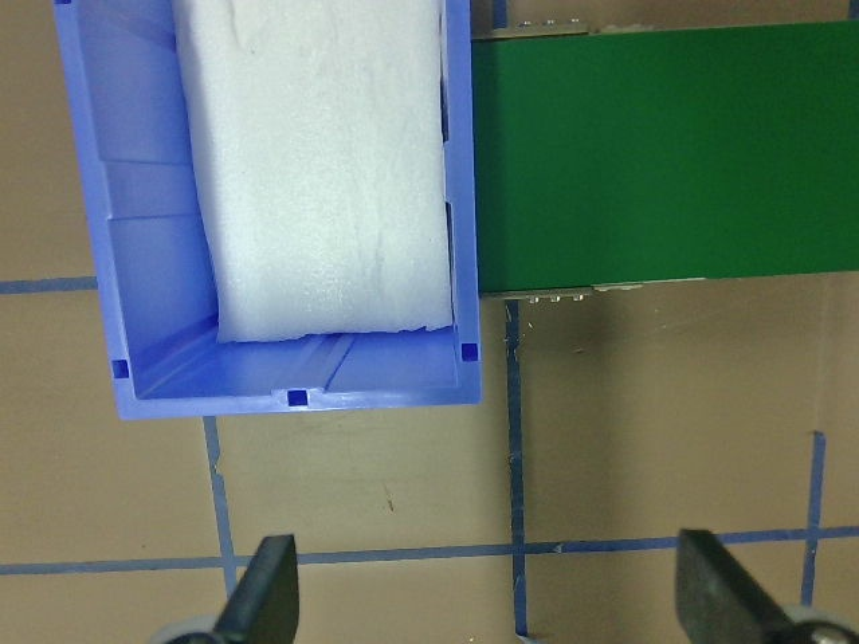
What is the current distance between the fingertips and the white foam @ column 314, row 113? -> Around 330 millimetres
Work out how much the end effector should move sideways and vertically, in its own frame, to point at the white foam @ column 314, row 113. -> 92 millimetres left, 167 millimetres up
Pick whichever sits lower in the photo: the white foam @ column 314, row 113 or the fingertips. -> The fingertips
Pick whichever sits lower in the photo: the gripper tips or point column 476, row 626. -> Point column 476, row 626
